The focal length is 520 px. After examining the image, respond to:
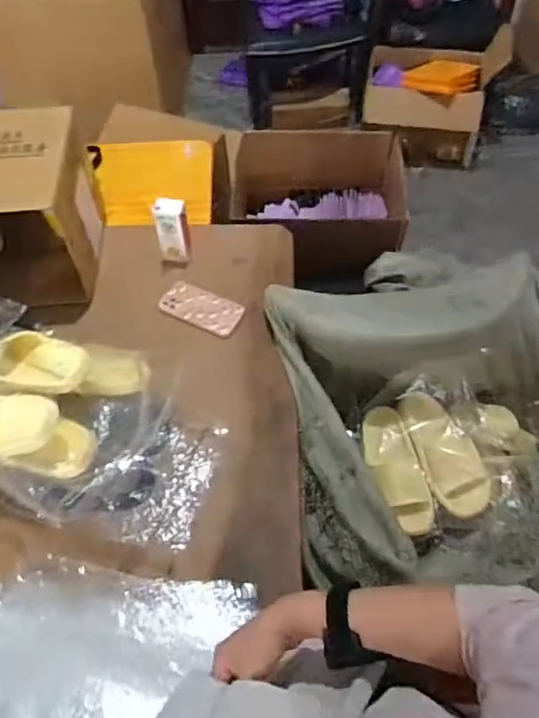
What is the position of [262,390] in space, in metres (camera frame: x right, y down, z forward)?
(-0.011, 0.053, 0.898)

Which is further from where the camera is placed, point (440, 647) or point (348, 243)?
point (348, 243)

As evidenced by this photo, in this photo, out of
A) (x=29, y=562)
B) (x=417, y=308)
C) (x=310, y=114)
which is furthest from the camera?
(x=310, y=114)

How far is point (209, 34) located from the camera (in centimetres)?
242.4

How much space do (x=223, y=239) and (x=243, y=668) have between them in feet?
2.59

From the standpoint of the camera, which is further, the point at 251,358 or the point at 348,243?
the point at 348,243

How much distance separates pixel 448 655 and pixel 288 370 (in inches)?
21.05

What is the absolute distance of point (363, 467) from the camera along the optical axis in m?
0.90

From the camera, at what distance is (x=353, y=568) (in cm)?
84.9

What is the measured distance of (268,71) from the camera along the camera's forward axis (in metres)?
2.03

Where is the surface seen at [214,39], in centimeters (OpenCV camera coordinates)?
(-25.9, -149.1, 244.5)

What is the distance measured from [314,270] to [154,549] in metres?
0.90

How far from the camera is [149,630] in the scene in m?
0.69

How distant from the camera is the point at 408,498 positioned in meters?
0.88

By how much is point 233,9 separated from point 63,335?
6.505 feet

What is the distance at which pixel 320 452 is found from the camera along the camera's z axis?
2.914 ft

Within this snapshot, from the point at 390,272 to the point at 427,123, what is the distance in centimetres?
102.0

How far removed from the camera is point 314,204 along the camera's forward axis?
61.64 inches

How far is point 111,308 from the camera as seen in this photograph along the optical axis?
1.09 meters

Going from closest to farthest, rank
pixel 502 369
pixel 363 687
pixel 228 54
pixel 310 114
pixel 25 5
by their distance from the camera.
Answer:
1. pixel 363 687
2. pixel 502 369
3. pixel 25 5
4. pixel 310 114
5. pixel 228 54

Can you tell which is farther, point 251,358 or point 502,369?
point 502,369

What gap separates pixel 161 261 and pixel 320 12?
1.29 m

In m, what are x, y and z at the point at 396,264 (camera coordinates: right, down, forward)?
(0.255, -0.191, 1.055)
